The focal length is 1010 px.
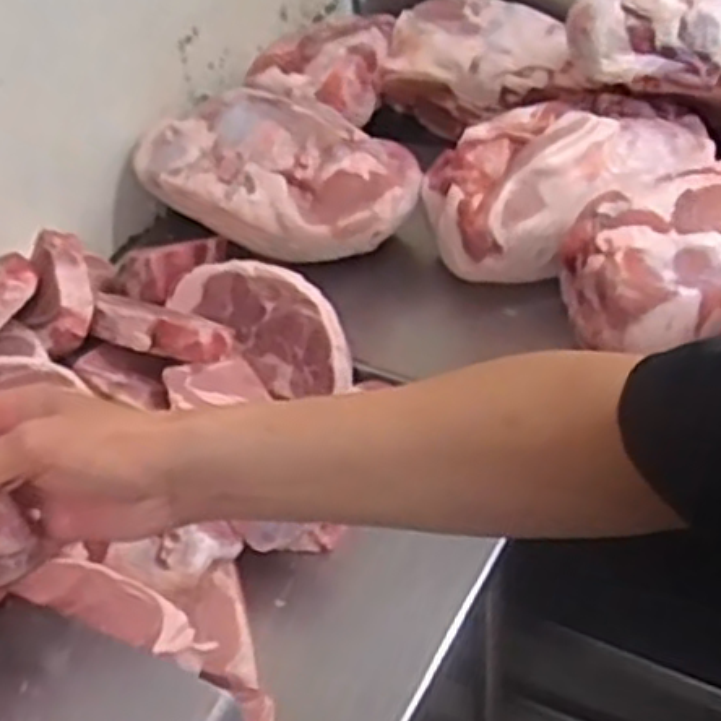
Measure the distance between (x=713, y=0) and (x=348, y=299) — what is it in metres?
0.54

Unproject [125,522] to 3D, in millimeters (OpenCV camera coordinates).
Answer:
(-118, 81, 510)

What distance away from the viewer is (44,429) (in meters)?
0.48

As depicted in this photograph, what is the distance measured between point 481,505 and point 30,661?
0.24m

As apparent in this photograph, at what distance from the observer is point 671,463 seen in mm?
465

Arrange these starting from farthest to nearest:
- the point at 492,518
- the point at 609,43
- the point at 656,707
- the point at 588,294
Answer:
1. the point at 656,707
2. the point at 609,43
3. the point at 588,294
4. the point at 492,518

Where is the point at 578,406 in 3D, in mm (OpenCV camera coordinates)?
(105, 22, 483)

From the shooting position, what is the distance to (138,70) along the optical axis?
1.32 m

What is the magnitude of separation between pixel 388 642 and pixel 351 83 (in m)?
0.81

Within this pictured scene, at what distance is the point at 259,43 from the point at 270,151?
14.78 inches

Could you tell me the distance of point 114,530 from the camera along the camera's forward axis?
518 millimetres

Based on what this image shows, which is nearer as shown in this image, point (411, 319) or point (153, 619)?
point (153, 619)

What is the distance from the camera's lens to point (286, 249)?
1.25m

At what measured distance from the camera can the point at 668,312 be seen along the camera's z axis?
1.00 metres

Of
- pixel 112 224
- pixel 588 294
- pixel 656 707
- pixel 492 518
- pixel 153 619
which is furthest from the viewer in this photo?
pixel 656 707

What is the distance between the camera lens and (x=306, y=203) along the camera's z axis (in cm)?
116.8

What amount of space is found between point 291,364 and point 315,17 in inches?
29.52

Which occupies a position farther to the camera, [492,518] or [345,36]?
[345,36]

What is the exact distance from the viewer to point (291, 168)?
3.921 ft

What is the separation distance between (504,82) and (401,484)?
1.01m

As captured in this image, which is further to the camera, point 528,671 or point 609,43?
point 528,671

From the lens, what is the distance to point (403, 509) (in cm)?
49.8

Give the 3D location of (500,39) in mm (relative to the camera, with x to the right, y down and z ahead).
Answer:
(195, -445, 1413)
